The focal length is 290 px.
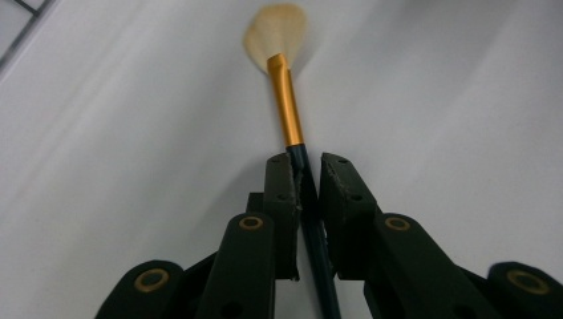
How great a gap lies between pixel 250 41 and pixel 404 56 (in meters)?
0.06

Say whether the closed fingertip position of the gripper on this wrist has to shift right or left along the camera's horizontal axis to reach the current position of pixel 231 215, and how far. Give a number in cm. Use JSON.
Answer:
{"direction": "left", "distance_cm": 2.9}

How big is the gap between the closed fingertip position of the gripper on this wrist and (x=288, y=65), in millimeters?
45

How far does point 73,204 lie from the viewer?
0.363 ft

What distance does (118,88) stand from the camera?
11.5cm

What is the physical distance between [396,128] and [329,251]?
0.06m

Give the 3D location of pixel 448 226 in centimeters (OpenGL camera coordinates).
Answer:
(6.4, -2.6, -11.0)

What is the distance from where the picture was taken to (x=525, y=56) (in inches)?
4.53

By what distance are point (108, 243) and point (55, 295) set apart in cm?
2.7

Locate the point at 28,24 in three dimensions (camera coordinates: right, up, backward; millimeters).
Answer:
(-103, 55, -116)

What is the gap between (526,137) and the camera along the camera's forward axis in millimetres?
112

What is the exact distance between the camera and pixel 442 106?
0.11 meters

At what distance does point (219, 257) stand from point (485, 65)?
124 millimetres

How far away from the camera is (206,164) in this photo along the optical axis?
0.367 ft

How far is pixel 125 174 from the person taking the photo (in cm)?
11.2

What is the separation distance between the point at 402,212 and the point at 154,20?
0.410 feet

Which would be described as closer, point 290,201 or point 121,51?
point 290,201

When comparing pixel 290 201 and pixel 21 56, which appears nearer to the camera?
pixel 290 201

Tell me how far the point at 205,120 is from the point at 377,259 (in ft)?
0.26

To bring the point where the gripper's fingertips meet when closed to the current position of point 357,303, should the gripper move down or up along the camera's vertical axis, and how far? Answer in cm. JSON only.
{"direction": "down", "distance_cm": 4.6}

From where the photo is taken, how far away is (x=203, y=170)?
112mm

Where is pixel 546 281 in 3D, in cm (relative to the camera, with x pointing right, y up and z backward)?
(5.1, -2.3, -5.5)

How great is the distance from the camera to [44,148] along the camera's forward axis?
0.11 m

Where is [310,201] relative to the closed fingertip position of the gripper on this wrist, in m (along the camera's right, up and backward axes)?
(0.000, -0.006, 0.020)
